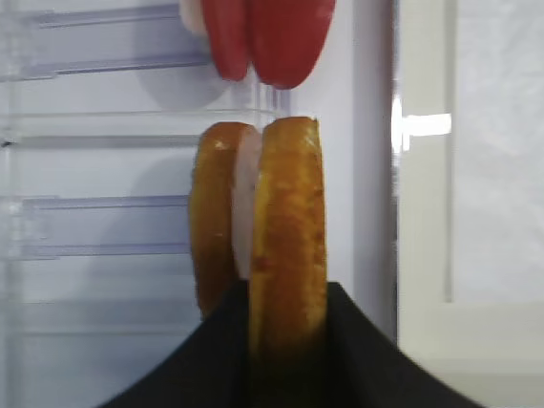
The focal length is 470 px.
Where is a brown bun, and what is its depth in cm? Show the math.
Location: (288, 255)
Edge pixels: (250, 285), (326, 286)
Size in the image = √((326 - 250)² + (286 - 285)²) = 76 px
Actual size ≈ 1.6 cm
Distance from the camera = focal length · actual size / size in the image = 470 · 1.6 / 76 = 9.9 cm
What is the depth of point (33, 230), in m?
0.289
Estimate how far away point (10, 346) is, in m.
0.292
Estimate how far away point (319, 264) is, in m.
0.100
